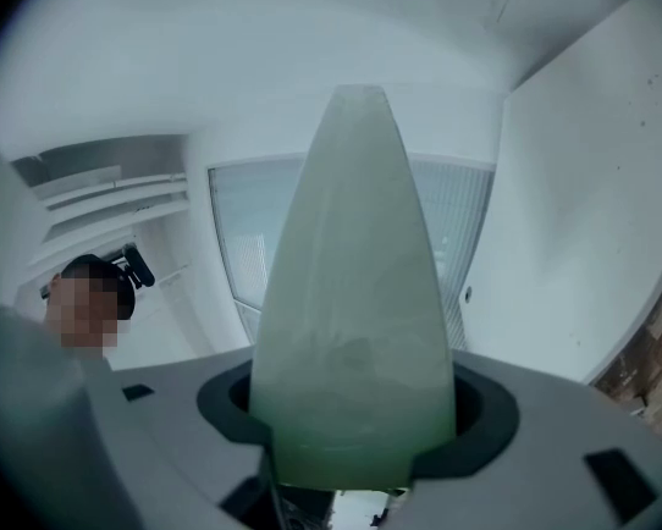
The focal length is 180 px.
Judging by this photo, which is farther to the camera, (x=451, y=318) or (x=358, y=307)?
(x=451, y=318)

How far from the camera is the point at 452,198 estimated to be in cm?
57.2

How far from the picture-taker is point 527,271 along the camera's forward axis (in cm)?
27.0

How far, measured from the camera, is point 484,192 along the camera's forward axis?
50.7 cm

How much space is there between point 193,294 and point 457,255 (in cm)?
252.7

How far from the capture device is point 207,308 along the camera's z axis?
6.257ft

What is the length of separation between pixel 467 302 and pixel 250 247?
122.1 cm

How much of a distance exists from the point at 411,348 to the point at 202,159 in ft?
5.087

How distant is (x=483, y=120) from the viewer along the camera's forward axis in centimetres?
39.2

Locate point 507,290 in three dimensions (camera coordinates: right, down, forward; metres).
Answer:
(0.440, 0.073, 0.340)

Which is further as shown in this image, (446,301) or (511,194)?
(446,301)

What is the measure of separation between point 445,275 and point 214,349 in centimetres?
310.9

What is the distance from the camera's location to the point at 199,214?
1278mm

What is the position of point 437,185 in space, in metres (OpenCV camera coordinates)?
(0.396, -0.300, 0.578)

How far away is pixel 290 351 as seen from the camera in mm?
77

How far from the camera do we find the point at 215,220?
1.226m

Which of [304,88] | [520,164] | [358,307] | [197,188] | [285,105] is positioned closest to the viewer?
[358,307]

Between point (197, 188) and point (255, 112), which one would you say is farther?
point (197, 188)

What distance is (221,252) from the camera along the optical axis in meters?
1.336

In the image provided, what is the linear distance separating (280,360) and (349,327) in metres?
0.034

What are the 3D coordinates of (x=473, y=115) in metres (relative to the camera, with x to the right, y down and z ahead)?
(0.478, -0.518, 0.401)

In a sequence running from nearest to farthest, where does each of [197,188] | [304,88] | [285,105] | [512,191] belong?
[512,191] < [304,88] < [285,105] < [197,188]

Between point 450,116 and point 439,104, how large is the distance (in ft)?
0.196
